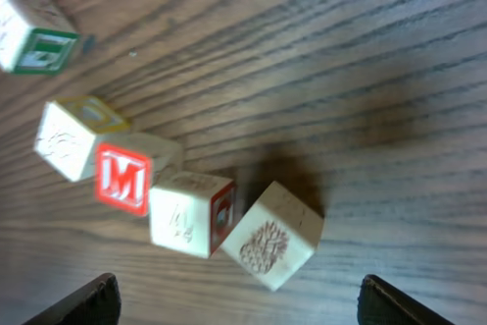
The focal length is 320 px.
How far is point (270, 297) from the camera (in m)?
0.17
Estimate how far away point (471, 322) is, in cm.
13.8
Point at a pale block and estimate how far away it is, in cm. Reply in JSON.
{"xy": [79, 123], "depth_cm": 14.8}
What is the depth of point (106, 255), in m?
0.21
